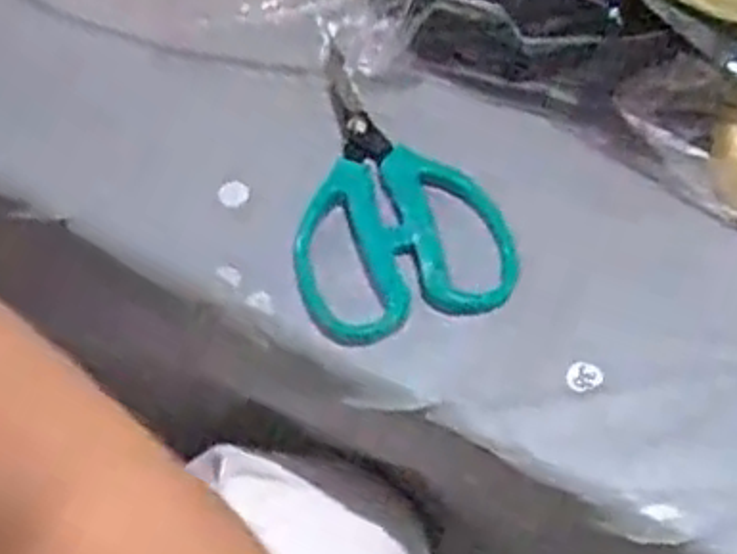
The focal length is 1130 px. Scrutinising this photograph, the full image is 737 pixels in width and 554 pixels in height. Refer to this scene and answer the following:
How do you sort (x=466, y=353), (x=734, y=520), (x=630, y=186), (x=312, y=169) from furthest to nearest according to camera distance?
(x=312, y=169), (x=630, y=186), (x=466, y=353), (x=734, y=520)

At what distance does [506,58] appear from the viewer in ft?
1.59

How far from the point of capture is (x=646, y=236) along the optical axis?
1.505 feet

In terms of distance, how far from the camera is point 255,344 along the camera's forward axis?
1.518ft

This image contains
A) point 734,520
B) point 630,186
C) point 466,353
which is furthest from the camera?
point 630,186

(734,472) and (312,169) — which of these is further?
(312,169)

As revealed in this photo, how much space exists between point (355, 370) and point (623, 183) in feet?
0.47

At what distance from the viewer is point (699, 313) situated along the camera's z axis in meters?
0.43

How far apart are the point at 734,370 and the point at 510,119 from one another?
15.0 centimetres

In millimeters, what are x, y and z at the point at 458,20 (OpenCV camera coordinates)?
(39, -111, 482)

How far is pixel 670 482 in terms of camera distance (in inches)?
15.70

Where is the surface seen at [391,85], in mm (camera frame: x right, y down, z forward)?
(11, -89, 521)

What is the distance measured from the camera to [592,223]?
465 millimetres

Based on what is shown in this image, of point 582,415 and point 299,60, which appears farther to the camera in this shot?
point 299,60

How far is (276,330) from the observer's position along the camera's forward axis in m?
0.45

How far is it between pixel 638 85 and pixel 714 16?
0.05 metres

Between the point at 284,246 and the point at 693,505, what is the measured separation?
288 millimetres

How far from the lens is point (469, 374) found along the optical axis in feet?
1.38

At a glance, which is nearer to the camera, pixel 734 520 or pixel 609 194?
pixel 734 520

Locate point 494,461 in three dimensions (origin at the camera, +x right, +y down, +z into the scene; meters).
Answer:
(0.047, 0.068, 0.421)

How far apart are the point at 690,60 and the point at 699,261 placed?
0.263 ft

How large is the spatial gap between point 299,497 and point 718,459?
198 mm

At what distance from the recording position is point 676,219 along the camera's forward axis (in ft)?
1.51
